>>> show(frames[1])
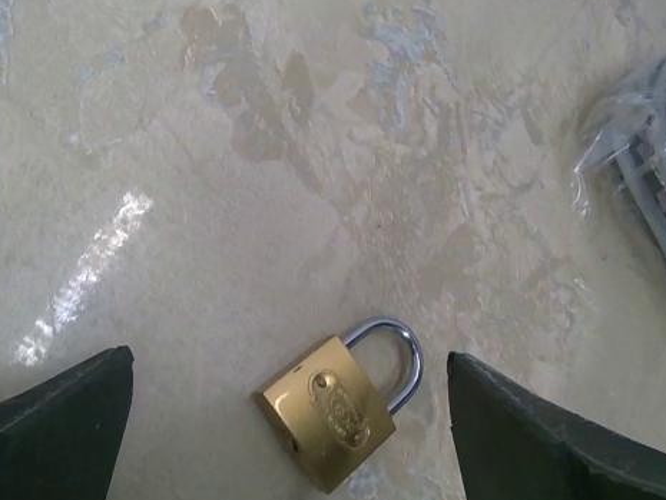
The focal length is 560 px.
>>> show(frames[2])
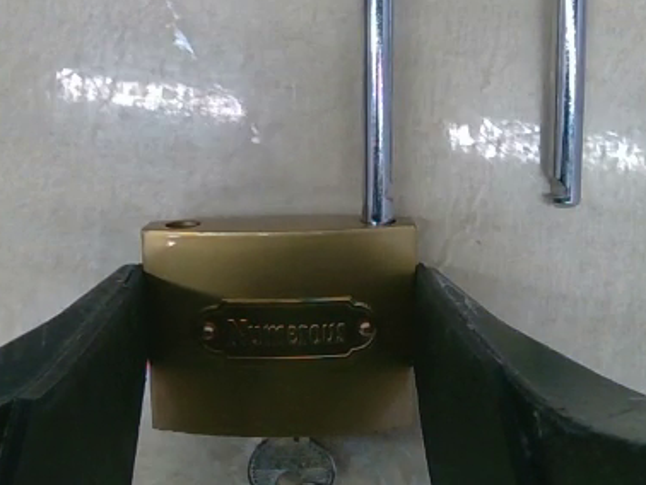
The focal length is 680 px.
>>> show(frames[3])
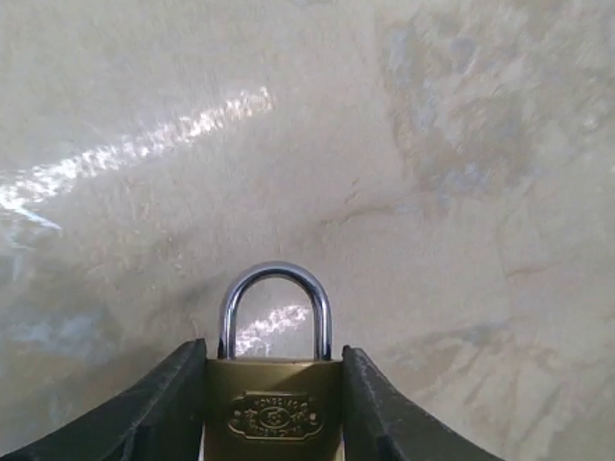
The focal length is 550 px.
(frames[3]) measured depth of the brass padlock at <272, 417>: 125 mm
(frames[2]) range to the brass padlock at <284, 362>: 142 mm
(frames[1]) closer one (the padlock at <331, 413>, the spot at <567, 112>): The padlock at <331, 413>
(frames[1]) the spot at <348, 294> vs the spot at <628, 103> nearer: The spot at <348, 294>
